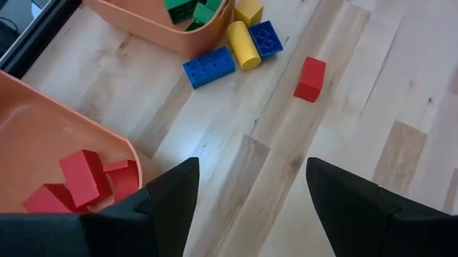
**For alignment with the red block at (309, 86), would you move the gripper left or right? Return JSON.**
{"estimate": "right"}

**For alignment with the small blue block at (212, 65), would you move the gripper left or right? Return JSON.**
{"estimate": "left"}

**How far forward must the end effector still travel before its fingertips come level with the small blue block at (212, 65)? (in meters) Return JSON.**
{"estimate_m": 0.22}

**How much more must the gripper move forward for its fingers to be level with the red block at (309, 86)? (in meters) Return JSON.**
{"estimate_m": 0.20}

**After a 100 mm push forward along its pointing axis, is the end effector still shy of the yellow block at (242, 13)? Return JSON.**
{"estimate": true}

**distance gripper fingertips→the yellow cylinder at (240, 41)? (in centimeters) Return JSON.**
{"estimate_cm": 24}

